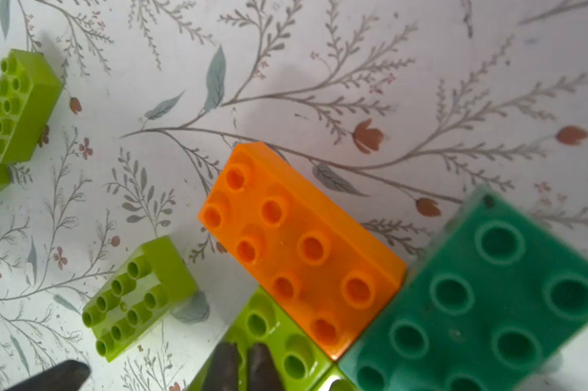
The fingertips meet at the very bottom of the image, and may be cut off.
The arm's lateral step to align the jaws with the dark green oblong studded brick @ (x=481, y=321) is 5.7 cm right.
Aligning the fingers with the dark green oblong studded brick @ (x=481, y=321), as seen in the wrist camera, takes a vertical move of 1.8 cm up.
